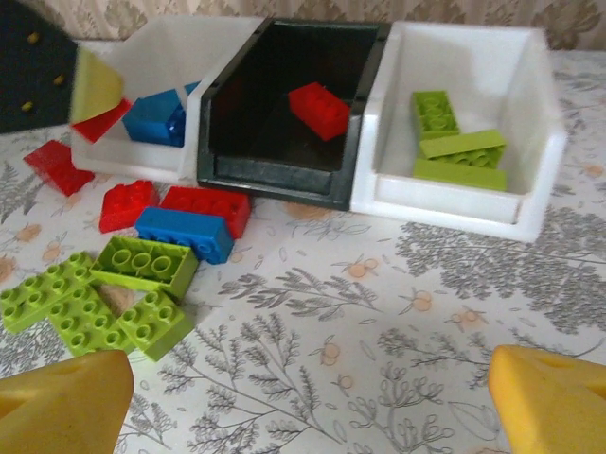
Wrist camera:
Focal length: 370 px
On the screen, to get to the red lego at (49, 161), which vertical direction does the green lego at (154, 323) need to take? up
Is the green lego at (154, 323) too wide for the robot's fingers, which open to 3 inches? No.
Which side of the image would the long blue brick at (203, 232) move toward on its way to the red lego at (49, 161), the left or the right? left
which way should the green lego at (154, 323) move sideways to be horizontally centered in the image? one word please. right
